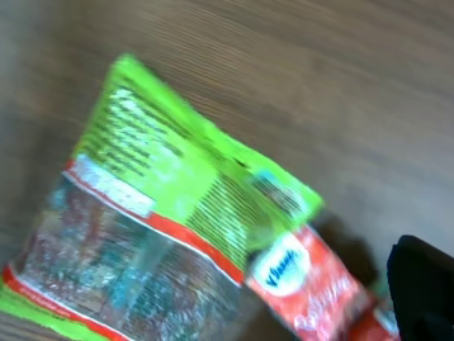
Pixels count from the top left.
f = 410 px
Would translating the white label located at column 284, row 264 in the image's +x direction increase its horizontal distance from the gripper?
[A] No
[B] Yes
B
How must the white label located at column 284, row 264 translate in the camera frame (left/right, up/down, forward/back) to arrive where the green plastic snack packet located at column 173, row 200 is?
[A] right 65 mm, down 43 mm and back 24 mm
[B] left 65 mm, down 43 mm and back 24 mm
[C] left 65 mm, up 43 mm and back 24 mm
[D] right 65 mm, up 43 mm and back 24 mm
C
